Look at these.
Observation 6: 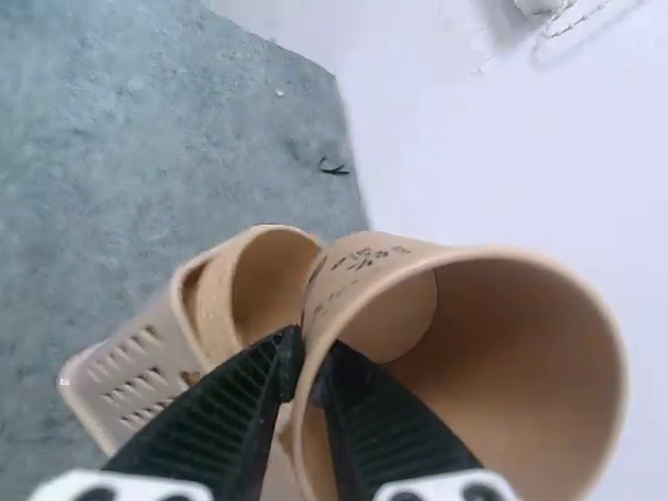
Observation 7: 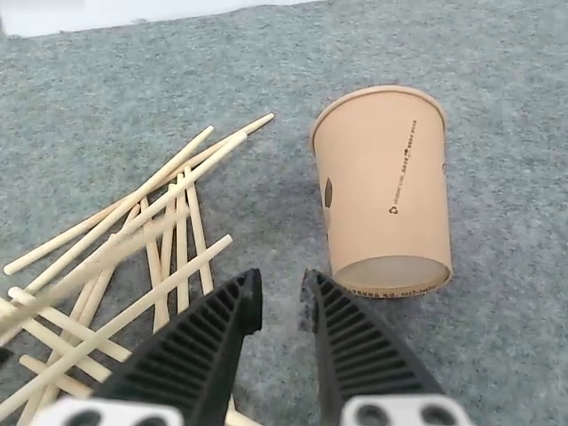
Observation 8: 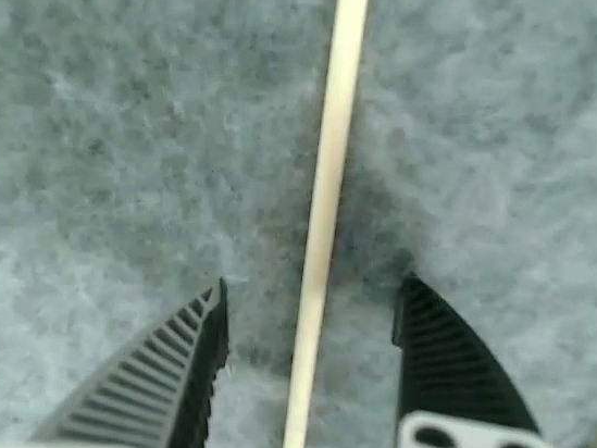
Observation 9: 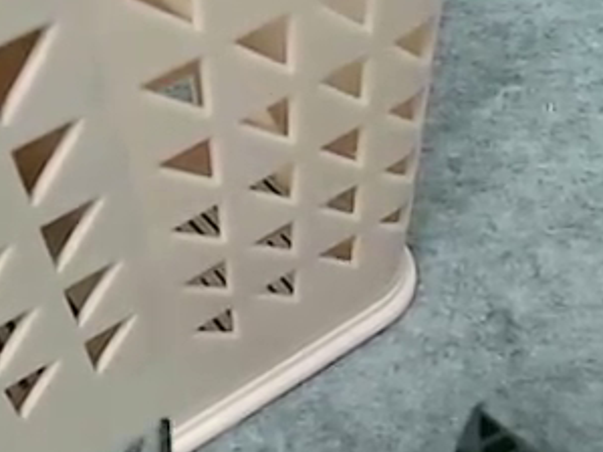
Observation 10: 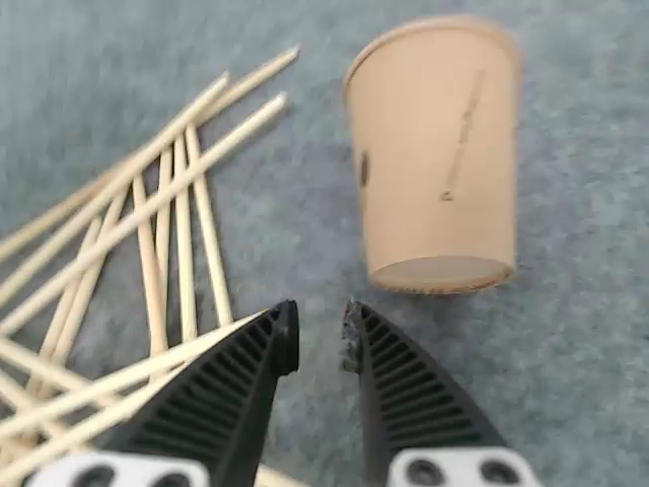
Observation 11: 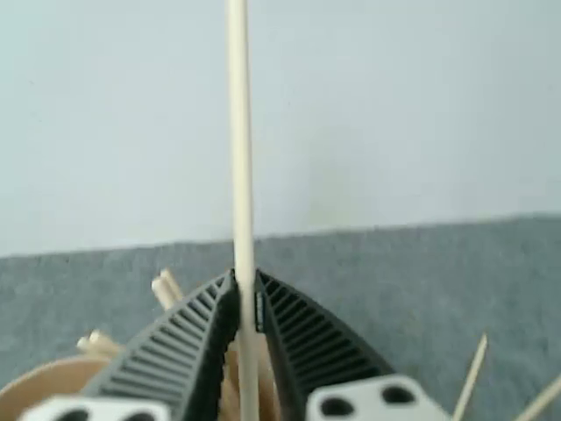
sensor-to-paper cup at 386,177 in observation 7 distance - 17.5 cm
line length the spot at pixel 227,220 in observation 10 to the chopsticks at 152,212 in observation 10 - 3.7 cm
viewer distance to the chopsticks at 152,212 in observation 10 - 22.2 cm
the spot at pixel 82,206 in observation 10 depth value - 23.2 cm
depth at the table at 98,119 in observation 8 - 10.8 cm
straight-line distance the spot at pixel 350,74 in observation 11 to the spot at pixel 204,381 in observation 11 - 31.7 cm
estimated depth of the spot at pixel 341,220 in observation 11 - 44.4 cm
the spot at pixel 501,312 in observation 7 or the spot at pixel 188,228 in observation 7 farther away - the spot at pixel 188,228 in observation 7
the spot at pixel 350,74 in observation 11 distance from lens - 34.9 cm
